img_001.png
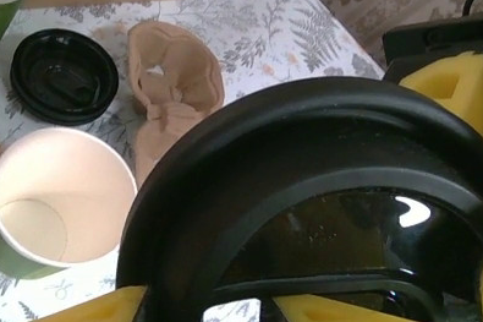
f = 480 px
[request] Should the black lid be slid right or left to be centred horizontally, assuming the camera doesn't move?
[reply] right
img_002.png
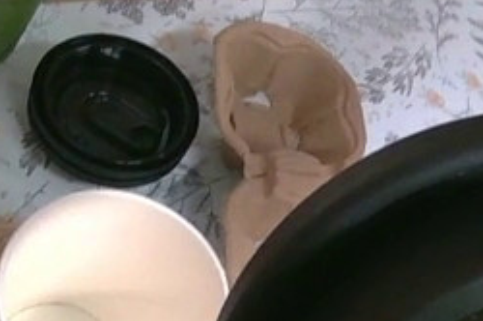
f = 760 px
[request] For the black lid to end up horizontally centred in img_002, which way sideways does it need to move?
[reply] right
